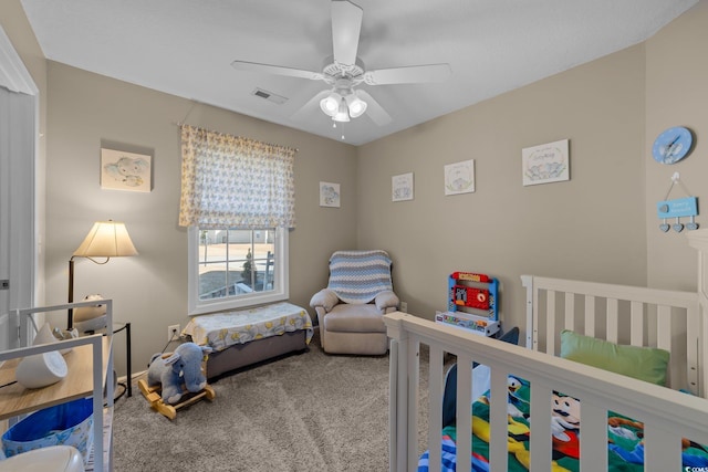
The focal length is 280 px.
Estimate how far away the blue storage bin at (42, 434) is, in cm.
109.9
